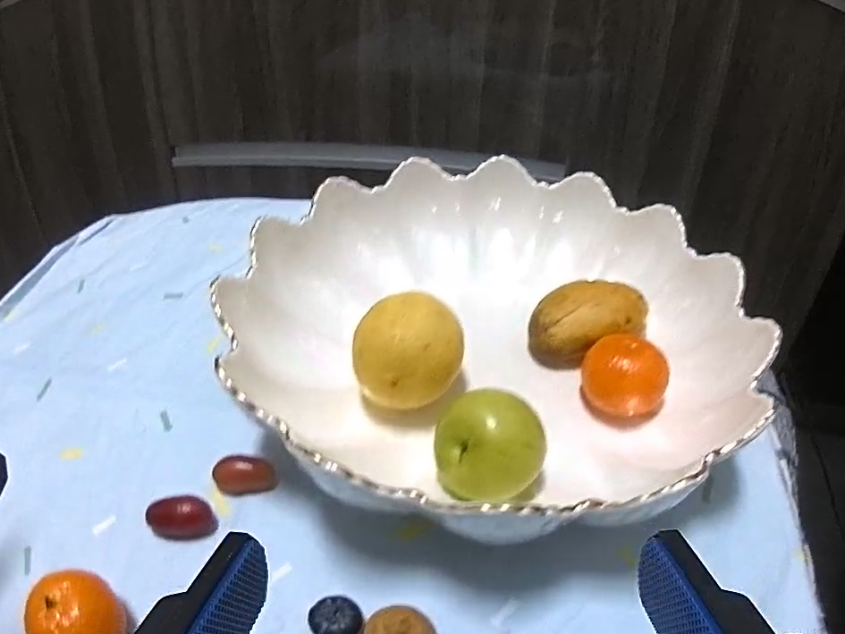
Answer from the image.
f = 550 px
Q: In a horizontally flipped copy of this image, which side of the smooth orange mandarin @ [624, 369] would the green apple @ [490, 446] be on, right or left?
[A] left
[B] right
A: B
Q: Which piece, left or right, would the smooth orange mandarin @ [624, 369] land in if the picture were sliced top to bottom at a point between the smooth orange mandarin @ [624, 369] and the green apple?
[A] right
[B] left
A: A
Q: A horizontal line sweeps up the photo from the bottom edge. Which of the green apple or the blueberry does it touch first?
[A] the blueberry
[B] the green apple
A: A
